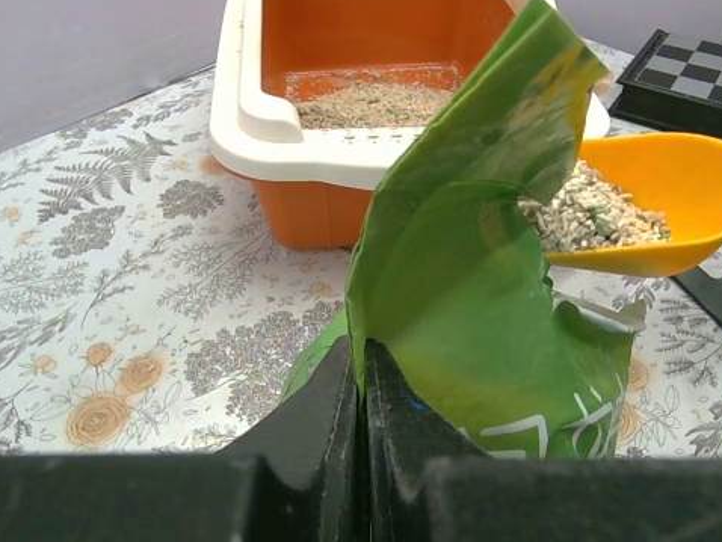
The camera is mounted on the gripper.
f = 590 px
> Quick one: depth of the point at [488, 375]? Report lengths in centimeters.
16.5
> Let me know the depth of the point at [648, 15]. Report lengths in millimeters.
745
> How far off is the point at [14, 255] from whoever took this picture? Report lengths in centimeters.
49.6
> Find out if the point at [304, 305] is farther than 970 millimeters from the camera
No
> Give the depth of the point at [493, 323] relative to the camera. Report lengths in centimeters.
16.9
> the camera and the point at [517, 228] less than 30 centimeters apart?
Yes
